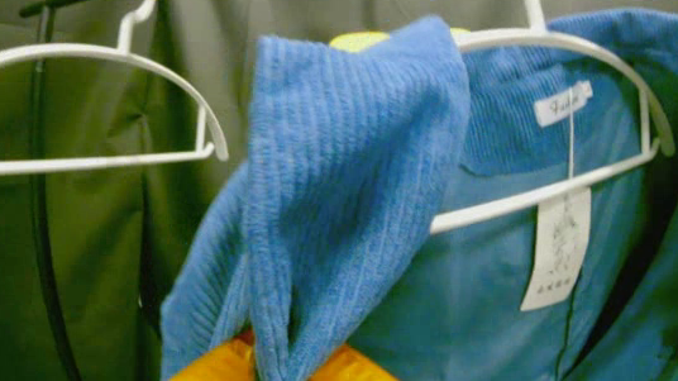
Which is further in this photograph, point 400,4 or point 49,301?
point 400,4

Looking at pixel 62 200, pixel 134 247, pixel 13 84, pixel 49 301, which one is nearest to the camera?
pixel 49 301

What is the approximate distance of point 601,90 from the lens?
0.22 m

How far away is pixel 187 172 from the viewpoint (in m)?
0.96

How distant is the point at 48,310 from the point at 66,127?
0.61 metres

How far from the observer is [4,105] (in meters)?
0.64

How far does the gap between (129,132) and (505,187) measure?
972mm

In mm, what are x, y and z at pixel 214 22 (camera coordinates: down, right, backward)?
(-497, -320, -935)

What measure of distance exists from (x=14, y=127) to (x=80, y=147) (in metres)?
0.18

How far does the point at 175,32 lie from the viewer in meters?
0.94

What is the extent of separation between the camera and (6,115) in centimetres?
65.0

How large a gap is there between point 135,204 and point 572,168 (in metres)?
1.01

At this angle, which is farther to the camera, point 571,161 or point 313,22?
point 313,22

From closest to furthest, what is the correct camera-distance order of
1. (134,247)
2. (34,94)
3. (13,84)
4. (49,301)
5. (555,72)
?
(555,72)
(34,94)
(49,301)
(13,84)
(134,247)

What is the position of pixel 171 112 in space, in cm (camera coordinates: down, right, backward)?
(-22.1, -42.8, -95.1)

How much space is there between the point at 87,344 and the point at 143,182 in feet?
1.78

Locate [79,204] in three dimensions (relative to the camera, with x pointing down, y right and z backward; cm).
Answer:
(6.5, -62.7, -84.6)

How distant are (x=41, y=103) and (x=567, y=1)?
0.95 meters

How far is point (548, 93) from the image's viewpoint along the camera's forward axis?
0.21 meters

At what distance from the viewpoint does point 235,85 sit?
935mm

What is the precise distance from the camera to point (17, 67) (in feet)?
2.13

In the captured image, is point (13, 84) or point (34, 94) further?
point (13, 84)

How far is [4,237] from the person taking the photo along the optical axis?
68.6 cm
